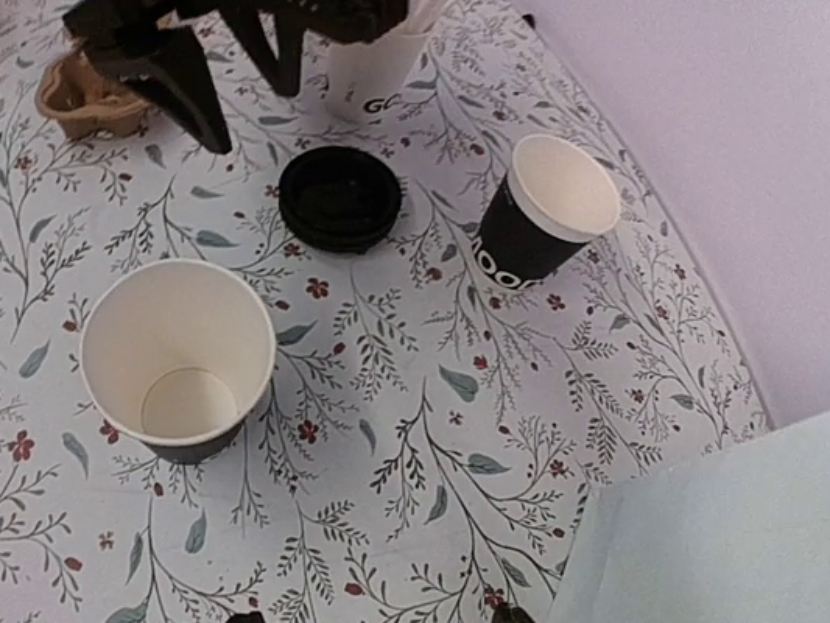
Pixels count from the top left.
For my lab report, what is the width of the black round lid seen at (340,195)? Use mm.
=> 88 mm
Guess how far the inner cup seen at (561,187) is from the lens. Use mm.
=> 345 mm
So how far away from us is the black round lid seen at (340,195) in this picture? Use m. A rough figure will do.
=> 0.39 m
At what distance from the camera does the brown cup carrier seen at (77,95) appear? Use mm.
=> 369 mm
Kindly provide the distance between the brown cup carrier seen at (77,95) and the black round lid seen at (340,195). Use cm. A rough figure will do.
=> 25 cm
